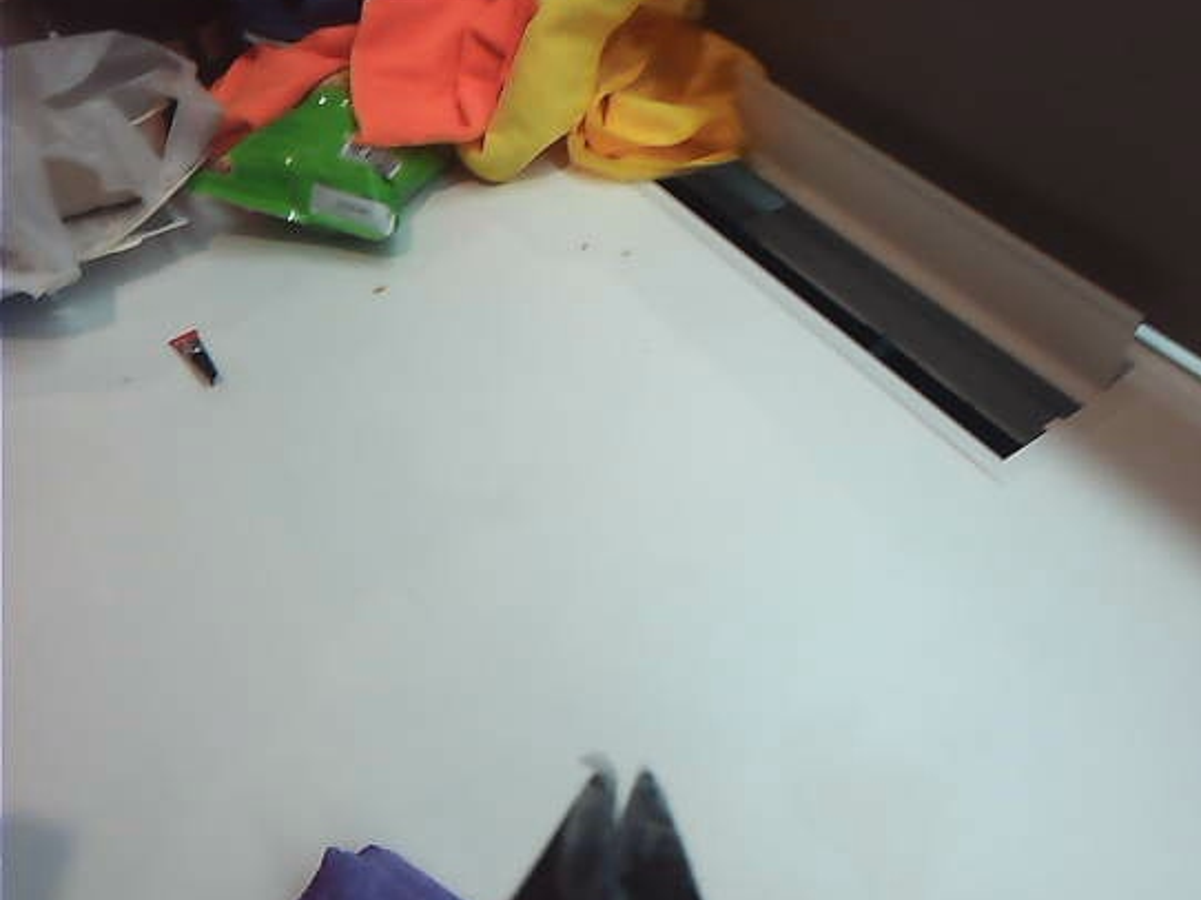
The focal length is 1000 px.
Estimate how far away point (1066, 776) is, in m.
0.438
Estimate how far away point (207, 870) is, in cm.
41.1
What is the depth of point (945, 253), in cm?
66.7
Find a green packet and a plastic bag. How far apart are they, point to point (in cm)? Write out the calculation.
Green packet: at (313, 174), depth ≈ 67.6 cm
Plastic bag: at (76, 138), depth ≈ 62.8 cm
Gap in the image plane ≈ 12.9 cm
Depth gap = 67.6 − 62.8 = 4.8 cm
Straight-line distance = √(gap in the image plane² + depth gap²) = √(12.9² + 4.8²) = 13.8 cm
